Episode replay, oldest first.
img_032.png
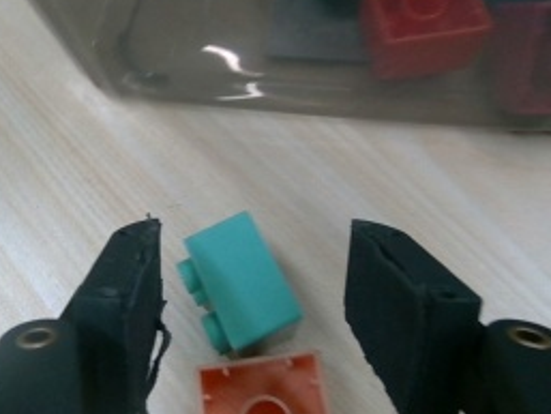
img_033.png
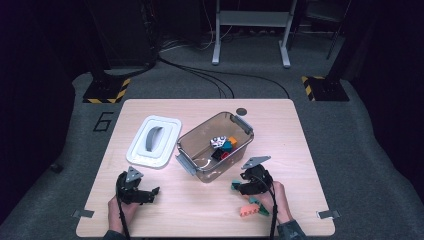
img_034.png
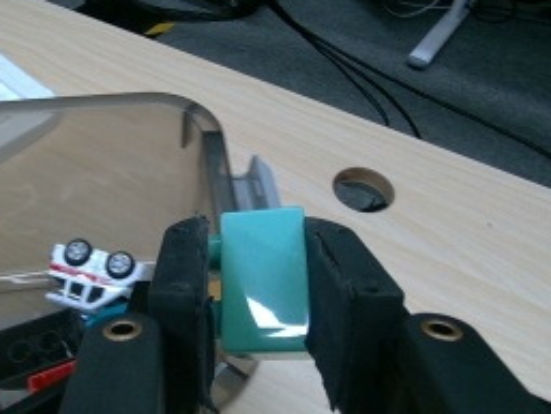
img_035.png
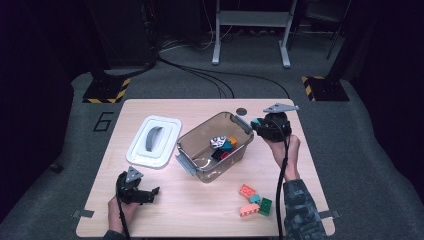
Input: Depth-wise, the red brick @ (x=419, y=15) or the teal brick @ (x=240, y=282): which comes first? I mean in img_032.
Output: The teal brick
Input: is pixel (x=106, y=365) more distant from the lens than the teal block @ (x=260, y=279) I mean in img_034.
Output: No
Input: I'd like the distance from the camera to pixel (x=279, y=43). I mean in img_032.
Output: 18.5 centimeters
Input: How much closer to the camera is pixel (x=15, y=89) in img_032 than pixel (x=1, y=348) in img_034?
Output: 6.2 centimeters
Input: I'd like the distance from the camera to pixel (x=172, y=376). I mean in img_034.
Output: 7.5 centimeters
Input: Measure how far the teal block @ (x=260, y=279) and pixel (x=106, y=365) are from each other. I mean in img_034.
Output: 4.3 centimeters
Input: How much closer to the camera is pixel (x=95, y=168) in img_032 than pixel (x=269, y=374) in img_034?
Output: 11.6 centimeters
